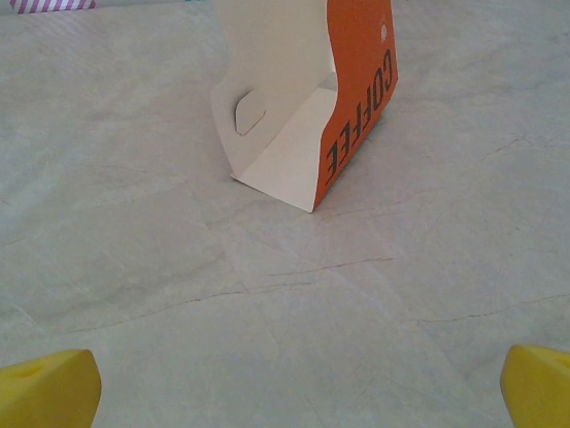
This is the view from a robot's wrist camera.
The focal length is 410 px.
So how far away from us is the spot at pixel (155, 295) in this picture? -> The camera is 7.5 in from the spot at pixel (155, 295).
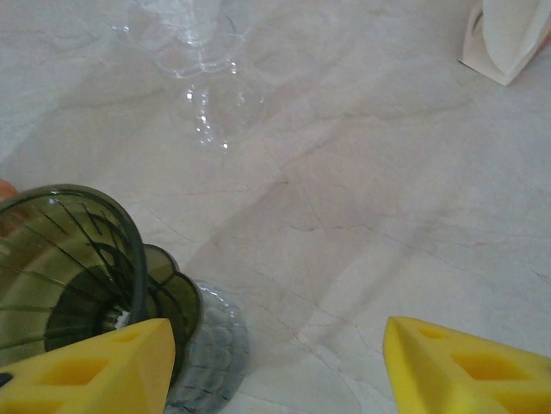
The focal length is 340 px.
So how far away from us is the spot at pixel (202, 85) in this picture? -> The camera is 15.6 in from the spot at pixel (202, 85).
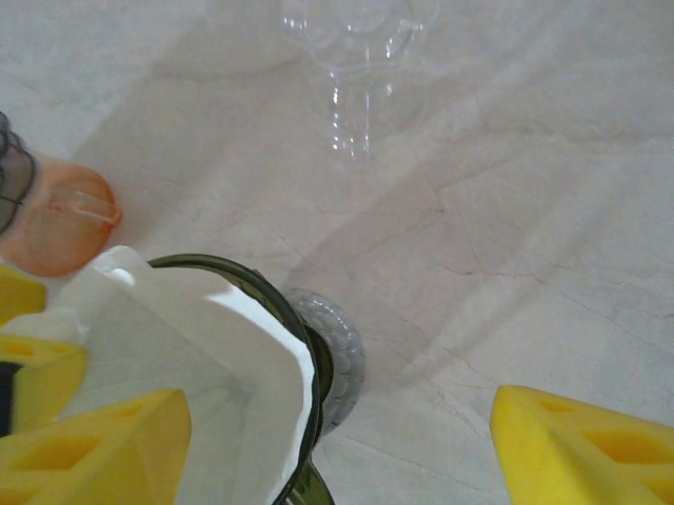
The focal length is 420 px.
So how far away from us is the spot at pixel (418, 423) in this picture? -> The camera is 11.6 in from the spot at pixel (418, 423).
